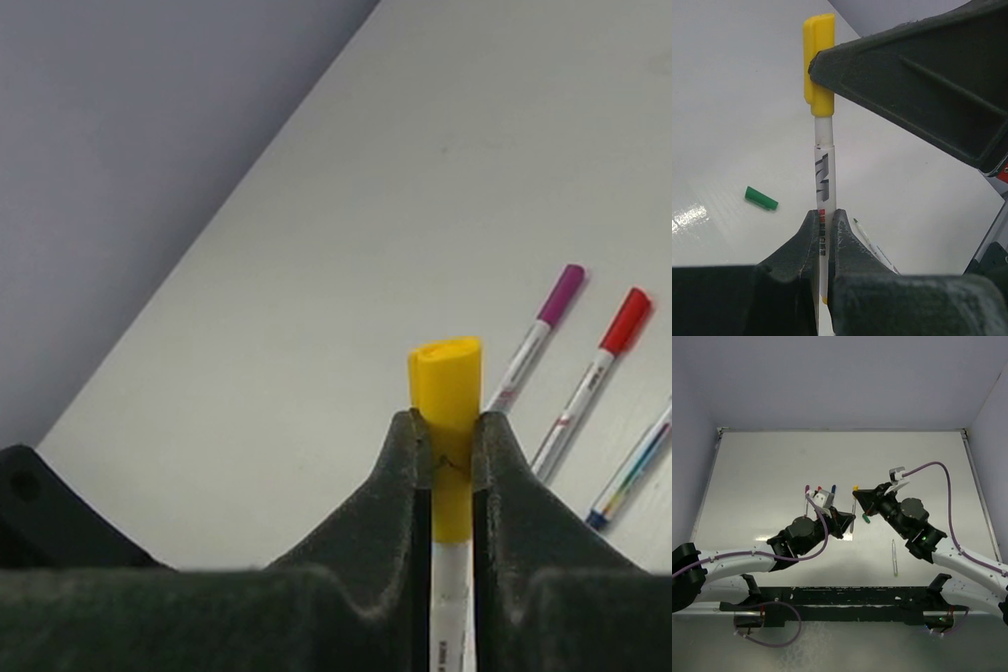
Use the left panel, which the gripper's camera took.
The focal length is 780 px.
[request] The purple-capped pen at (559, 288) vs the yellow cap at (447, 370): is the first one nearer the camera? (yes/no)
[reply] No
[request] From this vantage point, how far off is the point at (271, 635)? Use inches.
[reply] 1.3in
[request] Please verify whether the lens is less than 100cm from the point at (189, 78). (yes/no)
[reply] Yes
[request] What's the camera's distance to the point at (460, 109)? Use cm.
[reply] 62.9cm
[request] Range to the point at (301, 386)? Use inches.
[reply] 21.9in
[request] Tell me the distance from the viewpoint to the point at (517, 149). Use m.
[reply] 0.559m
